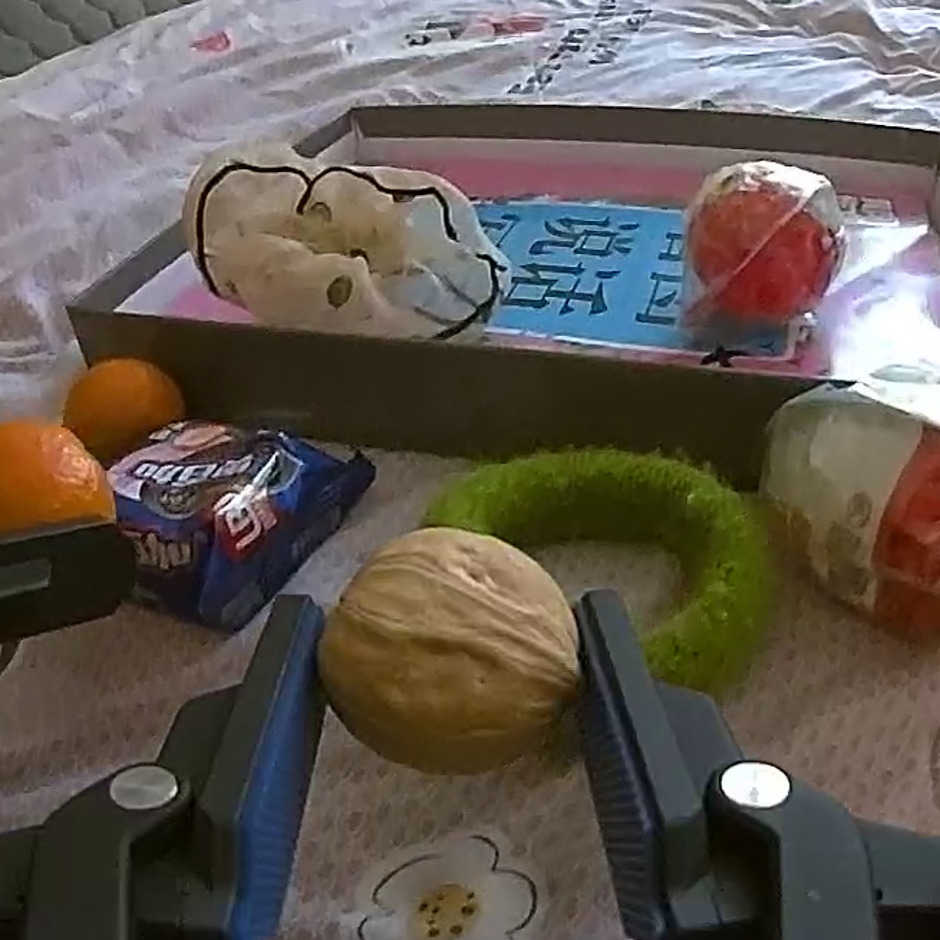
(1) With the plastic-wrapped red-and-blue package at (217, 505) as reference, answer right or left: where is the pale round ball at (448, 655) in the image?
Solution: right
(2) In comparison to the pale round ball, how is the plastic-wrapped red-and-blue package placed relative to the camera: farther or closer?
Solution: farther
(3) The gripper's maximum opening is 0.07 m. Is the pale round ball too wide to go between the fingers? Yes or no?
Solution: no
